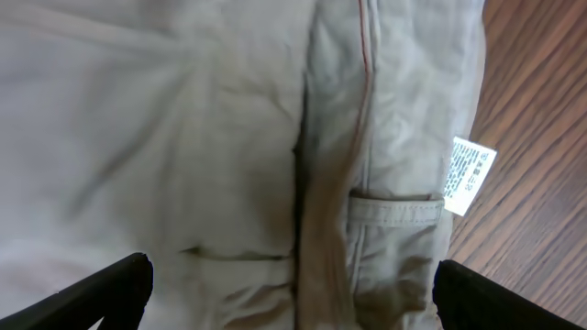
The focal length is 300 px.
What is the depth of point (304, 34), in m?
0.165
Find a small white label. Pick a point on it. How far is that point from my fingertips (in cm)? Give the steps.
Where the fingertips would meet: pixel (291, 271), depth ≈ 9.5 cm
Small white label: pixel (471, 157), depth ≈ 17.1 cm
Forward = object depth − fingertip depth = 17.1 − 9.5 = 7.6 cm
Right of the fingertips ≈ 10.3 cm
Down from the fingertips ≈ -3.9 cm
Total distance = √(forward² + right² + down²) = √(7.6² + 10.3² + (-3.9)²) = 13.4 cm
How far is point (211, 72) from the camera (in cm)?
17.4
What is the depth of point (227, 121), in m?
0.178
